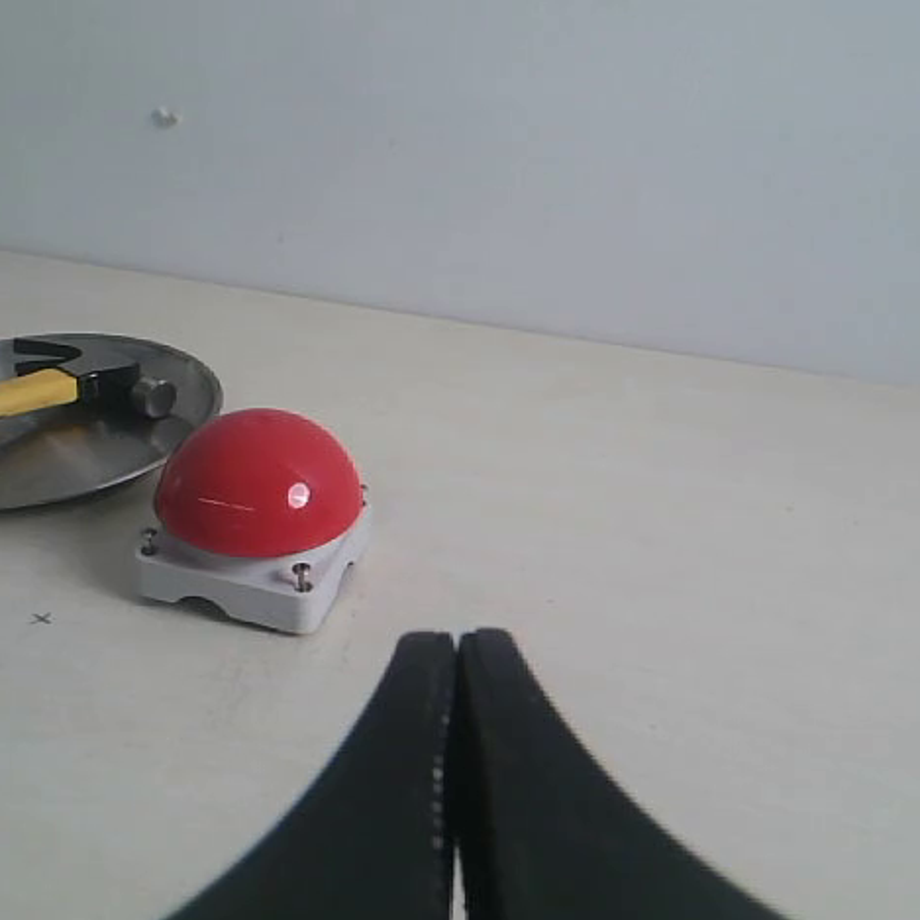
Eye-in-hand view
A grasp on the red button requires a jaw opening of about 0.085 m.
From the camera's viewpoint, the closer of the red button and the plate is the red button.
